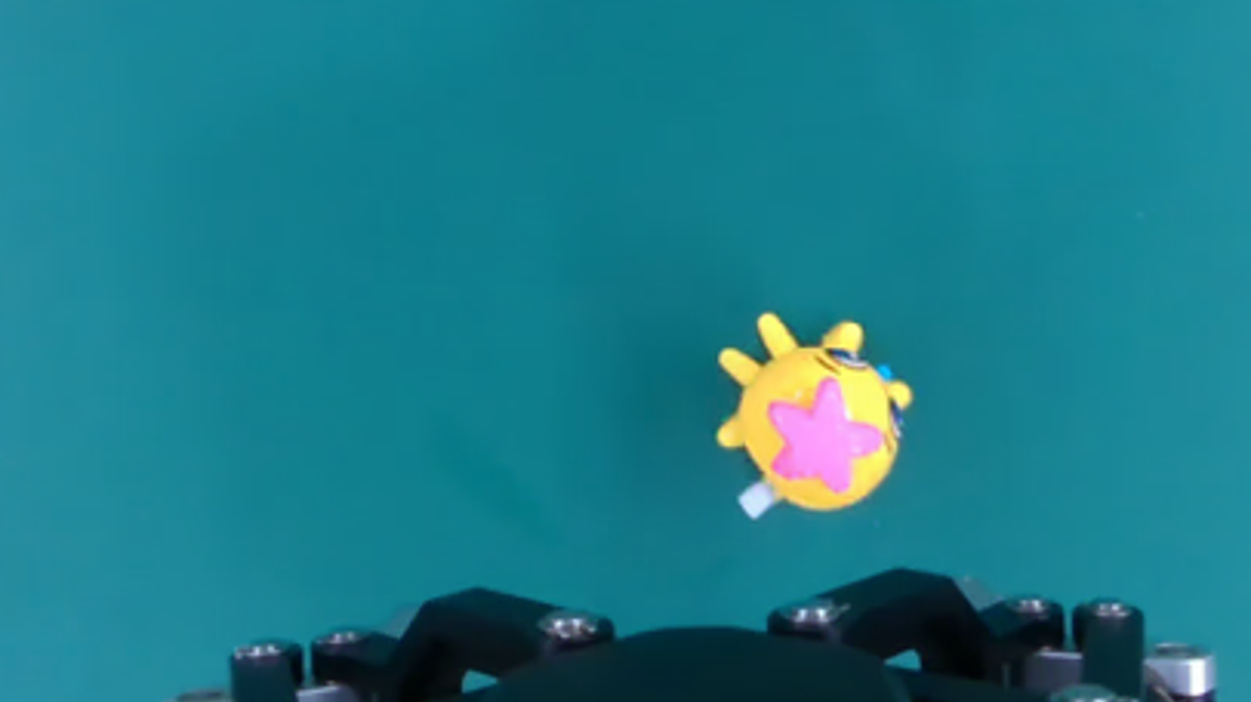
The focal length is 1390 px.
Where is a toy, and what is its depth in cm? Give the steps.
Pixel: (811, 423)
Endpoints: (731, 415), (898, 415)
Size in pixels = 898 − 731 = 167 px
True size ≈ 5.0 cm
Depth = focal length × true size ÷ size in pixels = 1390 × 5.0 ÷ 167 = 41.6 cm
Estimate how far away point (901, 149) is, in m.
0.450
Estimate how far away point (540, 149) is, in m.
0.448
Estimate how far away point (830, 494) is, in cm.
41.1
